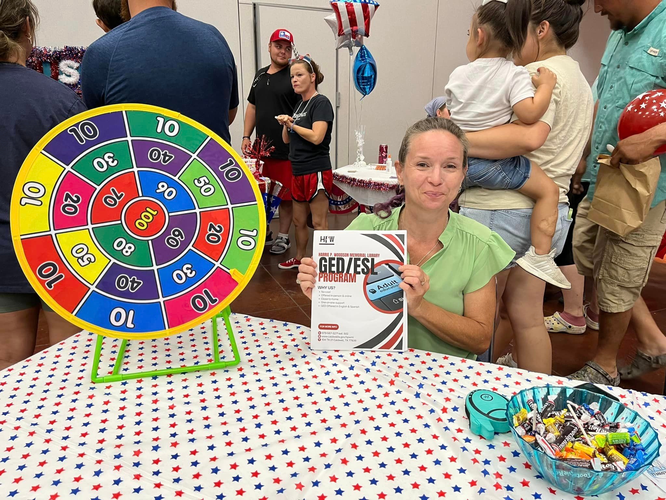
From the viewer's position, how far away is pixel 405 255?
1.13 m

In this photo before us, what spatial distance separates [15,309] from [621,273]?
2435 mm

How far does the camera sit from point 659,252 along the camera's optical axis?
389 cm

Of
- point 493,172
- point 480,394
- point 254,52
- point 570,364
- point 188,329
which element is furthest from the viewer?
point 254,52

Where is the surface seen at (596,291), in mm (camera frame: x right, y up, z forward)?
(1284, -202, 2217)

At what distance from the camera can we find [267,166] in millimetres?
4406

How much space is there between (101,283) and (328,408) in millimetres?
601

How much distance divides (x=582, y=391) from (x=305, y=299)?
2.67m

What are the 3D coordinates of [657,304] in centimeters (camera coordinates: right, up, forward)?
(245, -41, 345)

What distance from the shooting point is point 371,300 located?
1125 millimetres

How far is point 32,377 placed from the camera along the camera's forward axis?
3.57ft

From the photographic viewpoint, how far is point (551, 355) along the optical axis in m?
2.25

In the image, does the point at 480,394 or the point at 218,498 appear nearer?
the point at 218,498

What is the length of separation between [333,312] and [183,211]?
17.4 inches

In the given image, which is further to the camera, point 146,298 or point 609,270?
point 609,270

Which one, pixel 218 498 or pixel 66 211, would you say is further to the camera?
pixel 66 211

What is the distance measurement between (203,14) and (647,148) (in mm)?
4920

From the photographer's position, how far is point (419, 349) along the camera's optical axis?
4.44ft

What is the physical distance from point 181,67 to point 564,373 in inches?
94.5

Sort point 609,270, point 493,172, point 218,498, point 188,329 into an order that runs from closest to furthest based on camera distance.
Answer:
point 218,498 → point 188,329 → point 493,172 → point 609,270

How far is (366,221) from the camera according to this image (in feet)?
4.84

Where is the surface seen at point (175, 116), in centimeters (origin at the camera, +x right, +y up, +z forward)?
(-37, 31, 106)

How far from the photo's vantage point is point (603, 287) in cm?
214
